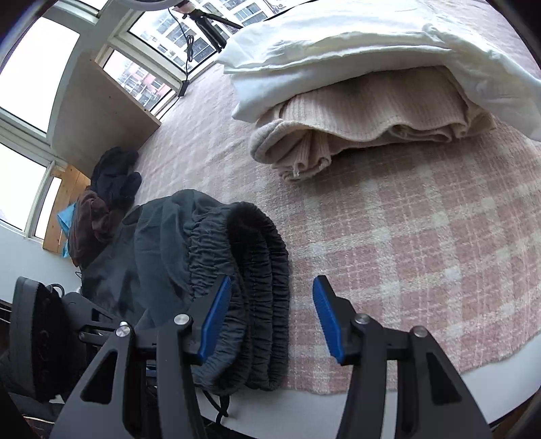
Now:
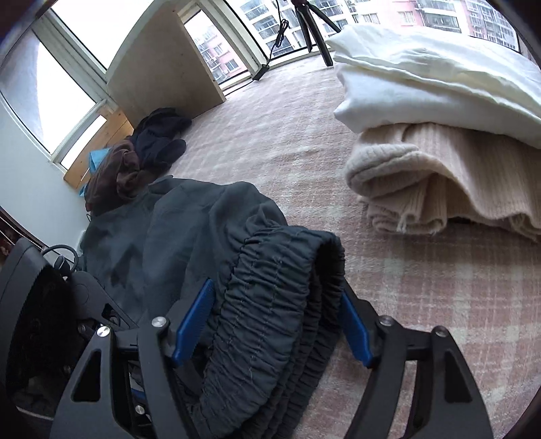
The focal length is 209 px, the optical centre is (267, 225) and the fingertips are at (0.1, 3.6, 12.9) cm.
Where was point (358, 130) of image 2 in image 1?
[254, 120]
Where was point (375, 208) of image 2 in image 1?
[280, 169]
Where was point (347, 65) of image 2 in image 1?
[234, 74]
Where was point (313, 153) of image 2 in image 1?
[237, 146]
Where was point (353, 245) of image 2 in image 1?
[279, 200]
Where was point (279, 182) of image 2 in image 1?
[219, 177]
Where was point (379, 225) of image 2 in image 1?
[287, 179]
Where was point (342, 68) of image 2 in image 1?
[232, 78]
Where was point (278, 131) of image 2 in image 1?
[209, 137]
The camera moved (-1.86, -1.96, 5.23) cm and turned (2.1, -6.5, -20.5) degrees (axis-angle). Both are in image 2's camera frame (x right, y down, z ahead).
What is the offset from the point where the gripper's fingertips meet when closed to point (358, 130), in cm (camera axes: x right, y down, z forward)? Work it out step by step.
In image 1: (254, 120)
Lens distortion: too large to triangulate
Estimated depth ≈ 11.2 cm
Right of the camera ≈ 5.7 cm
Down from the camera ≈ -6.0 cm
Offset = (right, down, depth) - fingertips = (5.7, -6.0, 11.2) - (0.1, 3.6, 12.9) = (5.6, -9.6, -1.7) cm
If I closed now, would that point be between the fingertips? no
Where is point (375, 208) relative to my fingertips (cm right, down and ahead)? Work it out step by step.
In image 1: (280, 169)
Lens distortion: too large to triangulate
Estimated depth ≈ 11.0 cm
Right of the camera ≈ 6.3 cm
Down from the camera ≈ -1.0 cm
Offset = (right, down, depth) - fingertips = (6.3, -1.0, 11.0) - (0.1, 3.6, 12.9) = (6.2, -4.6, -1.9) cm
If I closed now, would that point be between the fingertips? no
